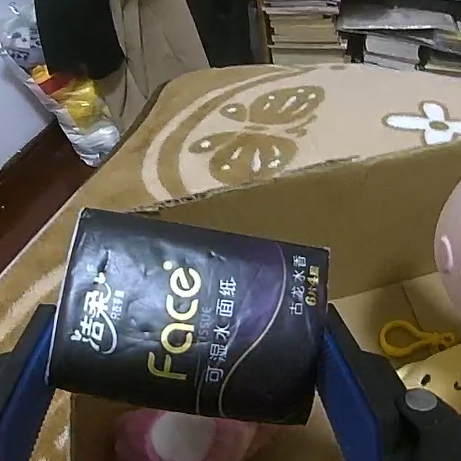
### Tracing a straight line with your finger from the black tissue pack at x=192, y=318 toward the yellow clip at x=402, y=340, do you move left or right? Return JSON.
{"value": "right"}

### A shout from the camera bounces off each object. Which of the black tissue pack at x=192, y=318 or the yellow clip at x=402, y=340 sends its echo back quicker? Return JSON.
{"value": "the black tissue pack"}

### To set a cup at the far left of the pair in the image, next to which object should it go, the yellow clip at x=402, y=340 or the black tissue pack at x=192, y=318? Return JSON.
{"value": "the black tissue pack"}

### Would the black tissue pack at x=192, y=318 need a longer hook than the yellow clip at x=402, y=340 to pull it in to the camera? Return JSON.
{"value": "no"}

